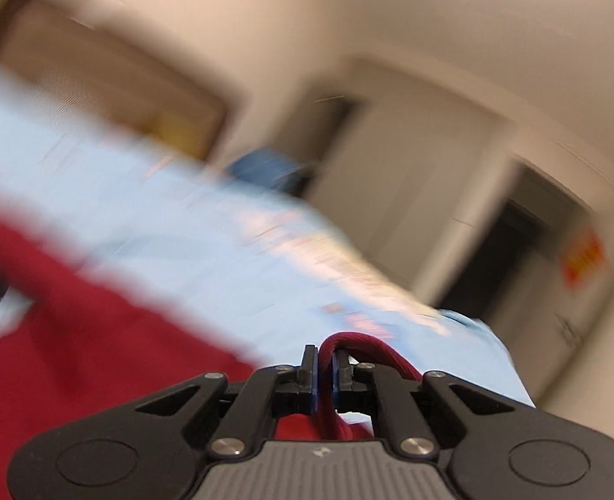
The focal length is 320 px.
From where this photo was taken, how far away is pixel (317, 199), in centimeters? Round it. ~305 centimeters
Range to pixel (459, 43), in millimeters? ~2242 millimeters
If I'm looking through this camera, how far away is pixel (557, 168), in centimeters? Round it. ~219 centimeters
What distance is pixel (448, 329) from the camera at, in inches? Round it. ~41 inches
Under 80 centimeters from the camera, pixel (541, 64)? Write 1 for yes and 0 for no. 0
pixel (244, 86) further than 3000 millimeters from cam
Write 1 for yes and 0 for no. 0
